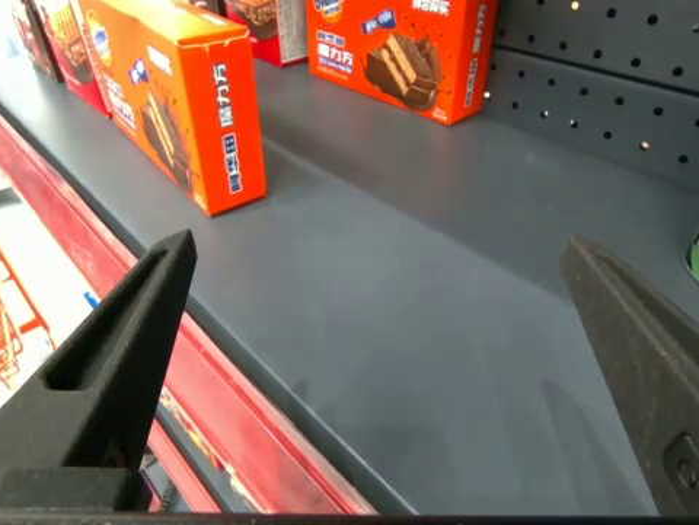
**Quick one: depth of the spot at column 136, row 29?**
0.284 metres

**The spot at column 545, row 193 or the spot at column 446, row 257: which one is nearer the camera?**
the spot at column 446, row 257

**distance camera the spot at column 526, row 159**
0.381 metres

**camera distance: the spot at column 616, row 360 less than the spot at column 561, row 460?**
yes

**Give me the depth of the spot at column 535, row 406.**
0.216 metres

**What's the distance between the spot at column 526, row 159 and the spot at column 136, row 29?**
0.290 metres

